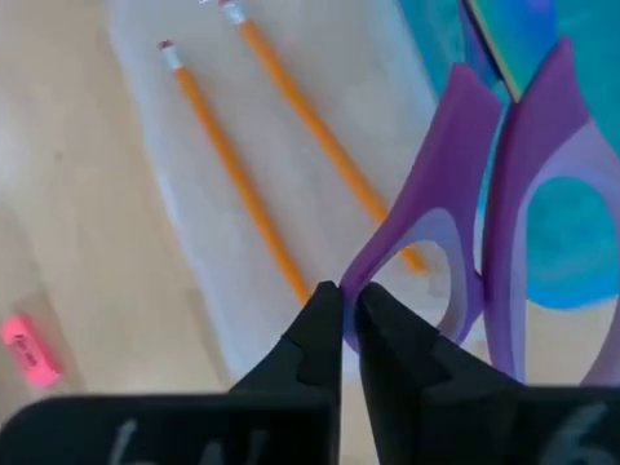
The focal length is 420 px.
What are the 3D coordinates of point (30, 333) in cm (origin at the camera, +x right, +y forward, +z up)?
(-18.4, 27.3, -6.7)

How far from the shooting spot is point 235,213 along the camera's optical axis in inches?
9.19

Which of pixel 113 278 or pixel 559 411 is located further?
pixel 113 278

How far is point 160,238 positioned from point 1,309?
13.8 centimetres

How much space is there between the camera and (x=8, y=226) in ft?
0.915

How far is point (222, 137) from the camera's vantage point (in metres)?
0.233

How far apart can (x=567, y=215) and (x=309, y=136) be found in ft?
0.423

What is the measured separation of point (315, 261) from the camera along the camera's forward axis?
0.731ft

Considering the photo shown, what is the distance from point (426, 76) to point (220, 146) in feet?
0.374

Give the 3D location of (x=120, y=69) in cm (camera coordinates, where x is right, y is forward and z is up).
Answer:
(-11.4, 25.0, 9.8)

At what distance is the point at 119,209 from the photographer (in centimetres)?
25.5

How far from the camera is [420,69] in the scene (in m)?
0.204

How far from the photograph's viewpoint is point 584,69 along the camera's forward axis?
0.606 feet

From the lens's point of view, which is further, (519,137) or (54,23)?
(54,23)

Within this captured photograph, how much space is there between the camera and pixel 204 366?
0.245 metres

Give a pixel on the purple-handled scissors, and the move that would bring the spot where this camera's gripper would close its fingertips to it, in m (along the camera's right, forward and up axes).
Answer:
(505, 233), offset (0.033, -0.018, 0.018)

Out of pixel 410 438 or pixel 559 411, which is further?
pixel 410 438

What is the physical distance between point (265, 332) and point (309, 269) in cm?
4.5
